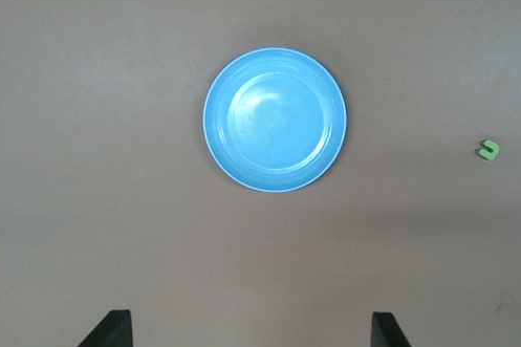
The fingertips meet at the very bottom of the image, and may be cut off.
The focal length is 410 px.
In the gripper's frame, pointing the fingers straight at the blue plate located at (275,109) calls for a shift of 0.7 cm right and 12.8 cm up.
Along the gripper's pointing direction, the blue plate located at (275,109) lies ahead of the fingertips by 43.0 cm.
